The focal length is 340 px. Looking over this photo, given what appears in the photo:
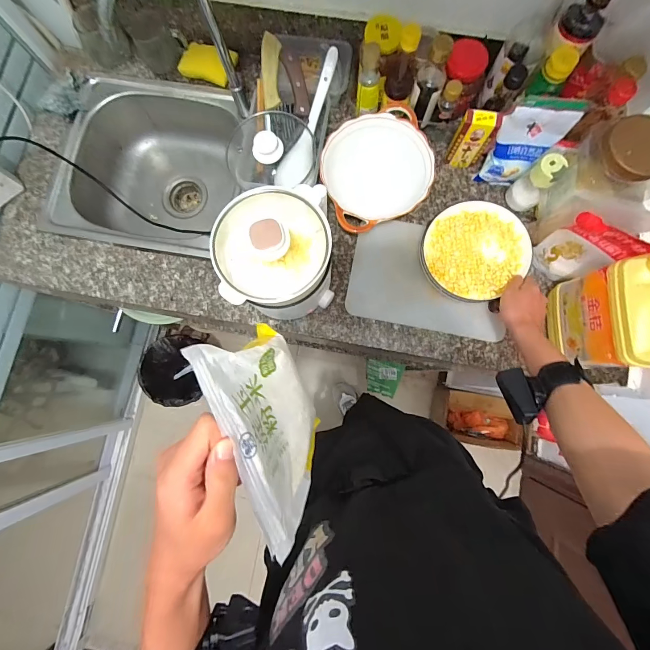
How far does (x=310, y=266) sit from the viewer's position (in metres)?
0.537

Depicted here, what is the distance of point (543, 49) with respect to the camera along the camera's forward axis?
1.789 feet

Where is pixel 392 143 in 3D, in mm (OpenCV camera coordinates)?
(123, -327, 605)

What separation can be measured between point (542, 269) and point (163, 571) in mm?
700

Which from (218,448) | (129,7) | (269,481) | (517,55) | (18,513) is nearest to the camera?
(218,448)

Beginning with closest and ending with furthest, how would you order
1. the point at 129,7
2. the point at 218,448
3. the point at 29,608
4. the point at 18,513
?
the point at 218,448, the point at 129,7, the point at 18,513, the point at 29,608

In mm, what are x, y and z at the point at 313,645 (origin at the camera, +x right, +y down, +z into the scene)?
(-7, 199, 208)

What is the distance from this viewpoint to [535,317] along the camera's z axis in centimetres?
51.1

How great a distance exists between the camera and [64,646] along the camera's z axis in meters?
1.197

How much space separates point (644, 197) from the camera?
1.741ft

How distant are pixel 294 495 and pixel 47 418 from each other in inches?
63.59

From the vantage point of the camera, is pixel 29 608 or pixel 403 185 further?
pixel 29 608

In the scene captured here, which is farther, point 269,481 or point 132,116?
point 132,116

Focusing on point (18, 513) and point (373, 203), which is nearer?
point (373, 203)

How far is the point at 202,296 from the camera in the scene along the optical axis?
2.120 ft

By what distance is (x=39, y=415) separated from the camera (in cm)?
137.2

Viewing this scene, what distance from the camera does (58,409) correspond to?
1424 mm

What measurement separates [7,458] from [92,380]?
38.5 cm

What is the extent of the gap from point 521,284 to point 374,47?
45.6 centimetres

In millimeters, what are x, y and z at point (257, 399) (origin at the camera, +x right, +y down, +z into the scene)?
(-58, 63, 286)

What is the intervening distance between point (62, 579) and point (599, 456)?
2.081m

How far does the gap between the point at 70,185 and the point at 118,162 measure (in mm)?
159

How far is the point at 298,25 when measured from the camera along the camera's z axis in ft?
2.101
